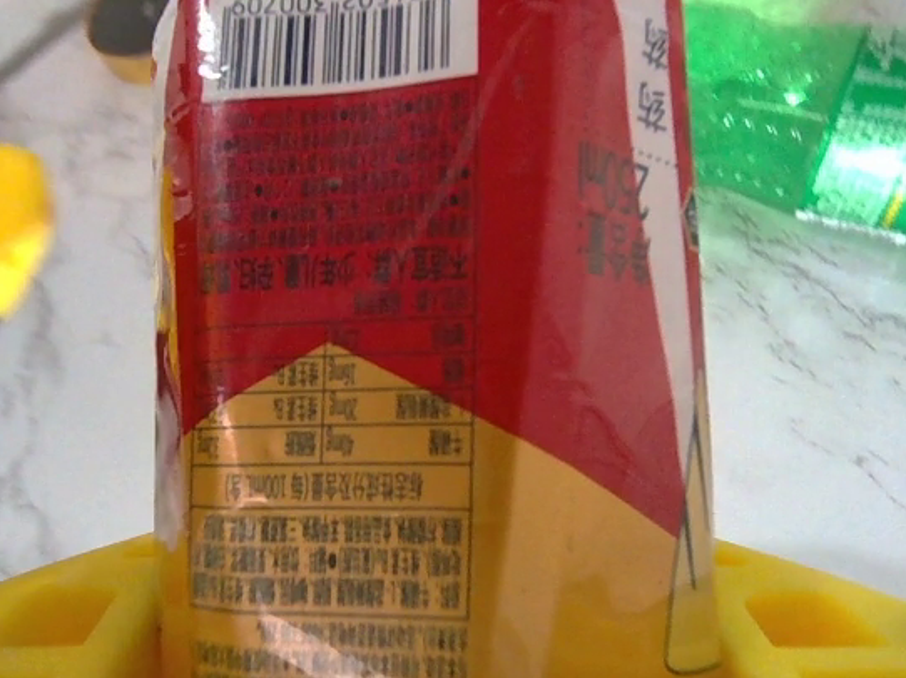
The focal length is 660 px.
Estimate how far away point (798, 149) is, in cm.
19.3
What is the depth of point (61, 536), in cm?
25.1
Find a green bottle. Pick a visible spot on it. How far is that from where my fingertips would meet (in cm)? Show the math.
Where the fingertips would meet: at (435, 559), depth ≈ 9.3 cm
Green bottle: at (834, 124), depth ≈ 18.6 cm
Forward = object depth - fingertip depth = 18.6 - 9.3 = 9.3 cm
Right of the fingertips ≈ 11.5 cm
Down from the fingertips ≈ -8.8 cm
Distance = √(forward² + right² + down²) = √(9.3² + 11.5² + (-8.8)²) = 17.2 cm
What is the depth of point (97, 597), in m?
0.070
